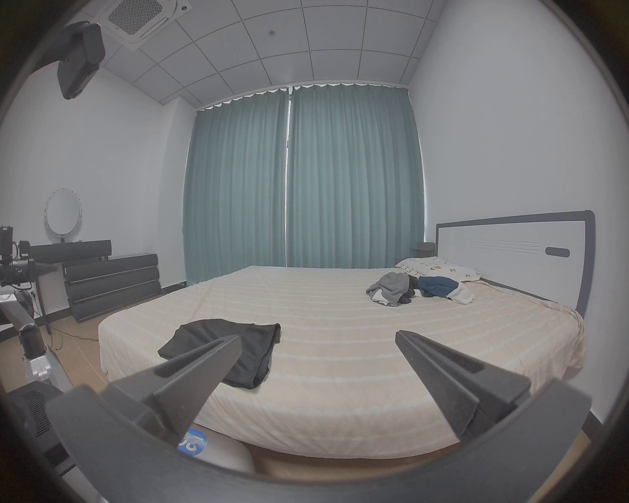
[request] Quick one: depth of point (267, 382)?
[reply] 0.30 m.
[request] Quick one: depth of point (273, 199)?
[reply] 1.98 m.
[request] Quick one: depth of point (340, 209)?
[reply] 1.91 m.
